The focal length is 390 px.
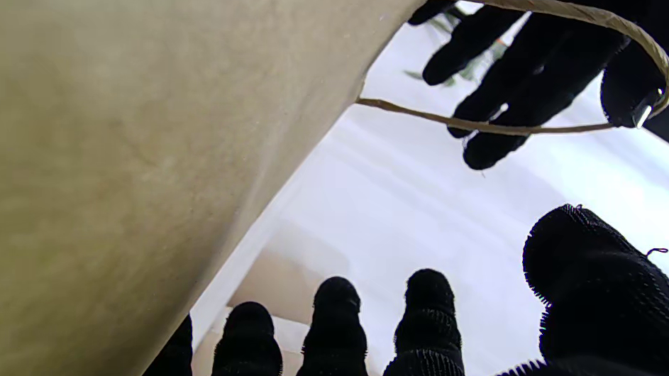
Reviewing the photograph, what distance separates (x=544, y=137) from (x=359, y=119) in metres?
0.471

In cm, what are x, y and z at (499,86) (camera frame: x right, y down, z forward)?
(8.9, -5.4, 20.6)

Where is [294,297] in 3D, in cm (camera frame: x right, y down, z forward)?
(-5.4, 14.9, 53.6)

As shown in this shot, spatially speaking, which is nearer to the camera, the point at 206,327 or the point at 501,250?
the point at 206,327

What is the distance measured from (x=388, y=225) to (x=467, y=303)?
17.2 cm

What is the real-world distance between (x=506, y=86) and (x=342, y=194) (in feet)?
1.485

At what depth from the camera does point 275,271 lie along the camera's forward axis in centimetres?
54.5

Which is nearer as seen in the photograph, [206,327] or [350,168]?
[206,327]

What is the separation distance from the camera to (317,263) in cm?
57.0

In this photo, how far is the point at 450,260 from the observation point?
64.5 cm

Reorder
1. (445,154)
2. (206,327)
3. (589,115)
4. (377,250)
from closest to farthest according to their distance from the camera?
(206,327), (377,250), (445,154), (589,115)

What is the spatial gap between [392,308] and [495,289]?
196 millimetres

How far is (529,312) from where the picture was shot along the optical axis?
64.6 centimetres

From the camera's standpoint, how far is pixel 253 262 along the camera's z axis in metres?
0.542

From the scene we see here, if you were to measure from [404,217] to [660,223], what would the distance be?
655mm

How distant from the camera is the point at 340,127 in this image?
0.722m

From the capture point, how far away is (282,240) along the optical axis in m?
0.570

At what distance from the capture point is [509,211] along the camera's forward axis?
2.445ft

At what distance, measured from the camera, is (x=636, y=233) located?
2.723ft

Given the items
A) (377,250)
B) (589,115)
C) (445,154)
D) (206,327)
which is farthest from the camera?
(589,115)

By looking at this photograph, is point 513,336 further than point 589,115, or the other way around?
point 589,115

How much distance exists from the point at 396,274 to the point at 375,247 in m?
0.053

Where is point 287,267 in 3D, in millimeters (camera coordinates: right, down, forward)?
(-66, 112, 553)
